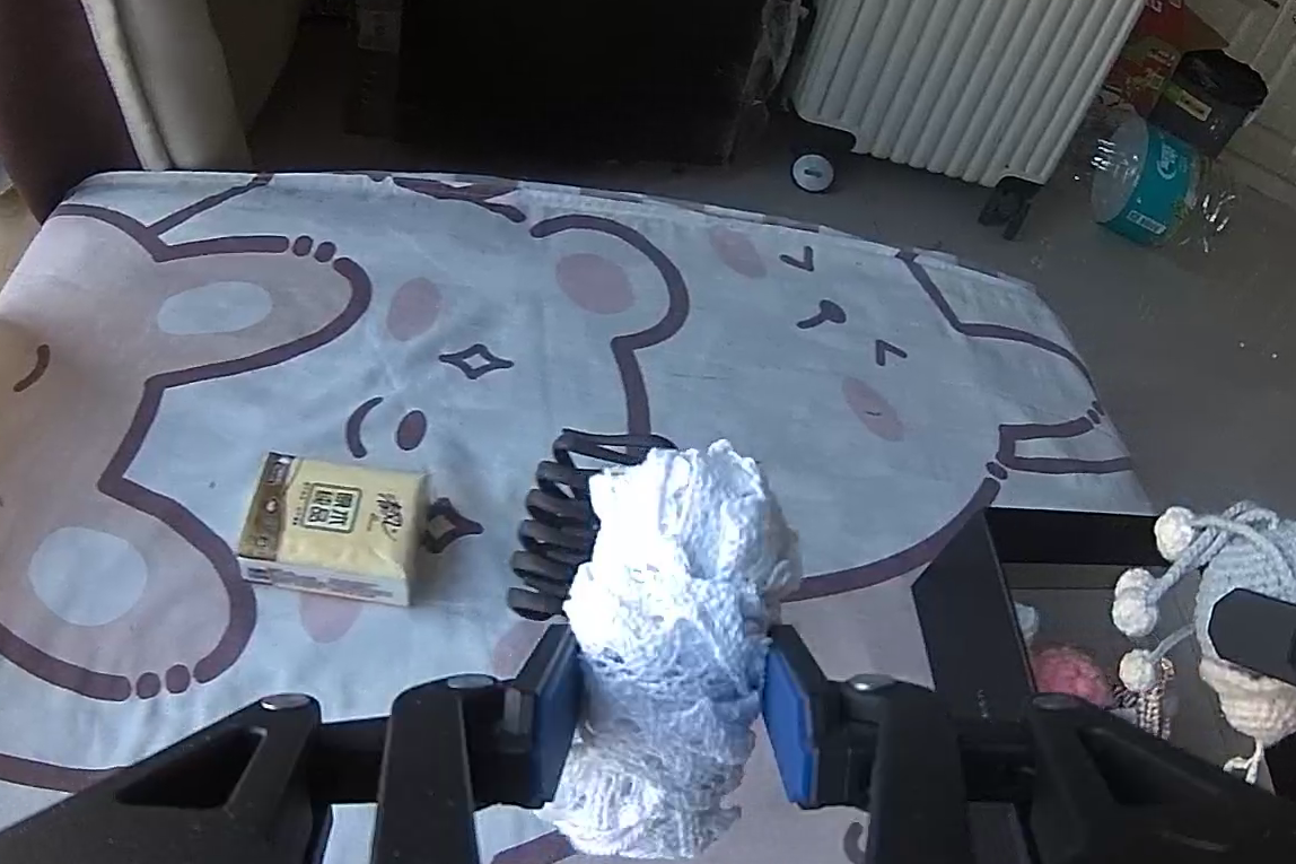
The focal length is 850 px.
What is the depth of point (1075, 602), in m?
0.419
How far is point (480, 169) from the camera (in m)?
0.776
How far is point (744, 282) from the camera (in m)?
0.513
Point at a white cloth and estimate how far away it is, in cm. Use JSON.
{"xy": [671, 607], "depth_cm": 13.7}
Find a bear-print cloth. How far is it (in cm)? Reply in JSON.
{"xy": [55, 612], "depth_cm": 28.8}
